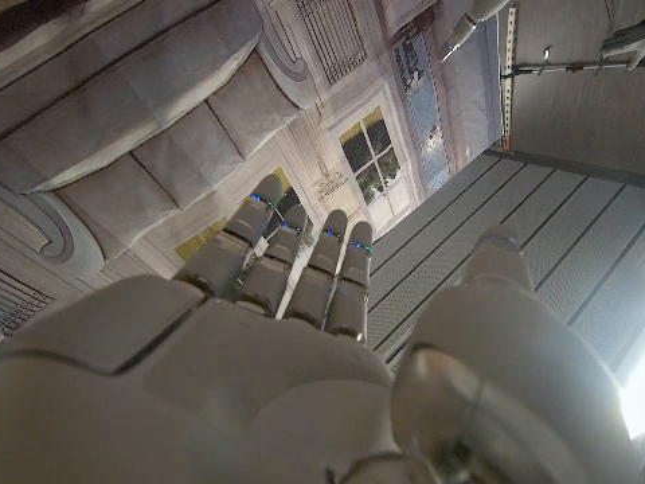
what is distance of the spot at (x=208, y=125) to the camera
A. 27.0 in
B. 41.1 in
A
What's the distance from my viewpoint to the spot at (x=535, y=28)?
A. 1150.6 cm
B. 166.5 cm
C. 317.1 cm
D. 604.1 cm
B
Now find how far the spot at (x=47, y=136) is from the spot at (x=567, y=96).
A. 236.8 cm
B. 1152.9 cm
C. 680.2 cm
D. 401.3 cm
A
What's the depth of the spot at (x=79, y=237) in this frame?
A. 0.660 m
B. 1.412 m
A
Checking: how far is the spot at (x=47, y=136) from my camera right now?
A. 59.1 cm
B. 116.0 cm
A
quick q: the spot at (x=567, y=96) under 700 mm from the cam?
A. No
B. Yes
A
